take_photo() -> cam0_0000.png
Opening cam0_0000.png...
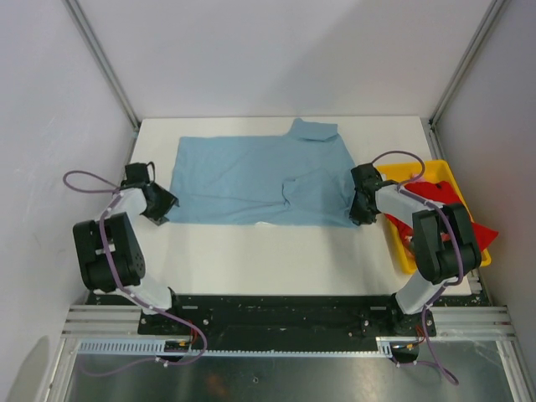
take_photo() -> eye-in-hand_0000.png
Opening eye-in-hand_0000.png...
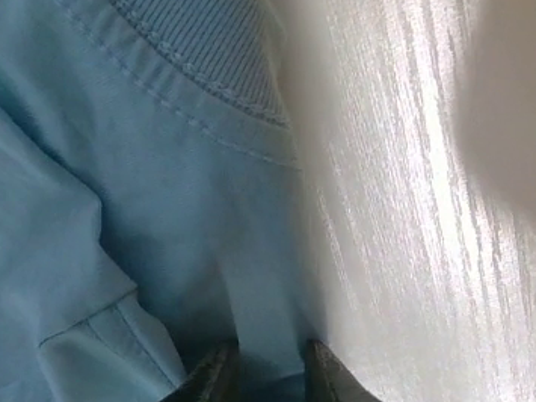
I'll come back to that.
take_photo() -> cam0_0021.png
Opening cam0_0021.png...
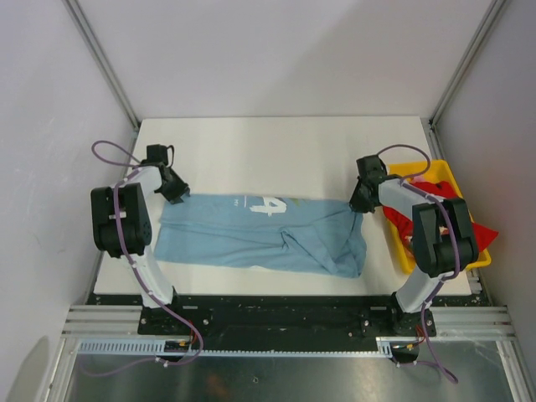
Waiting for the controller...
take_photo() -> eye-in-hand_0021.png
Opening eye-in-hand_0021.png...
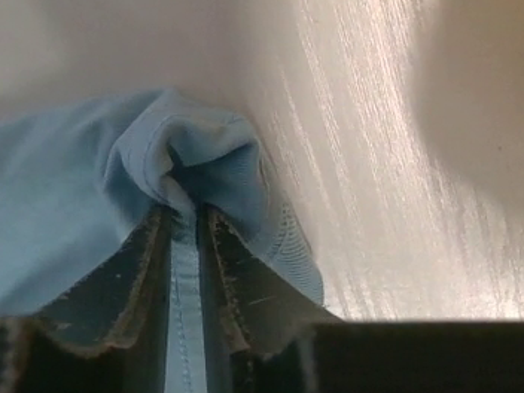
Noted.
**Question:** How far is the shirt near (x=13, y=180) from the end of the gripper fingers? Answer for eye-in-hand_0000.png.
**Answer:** 7.2 centimetres

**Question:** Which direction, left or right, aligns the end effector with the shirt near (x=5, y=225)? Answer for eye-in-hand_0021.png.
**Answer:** left

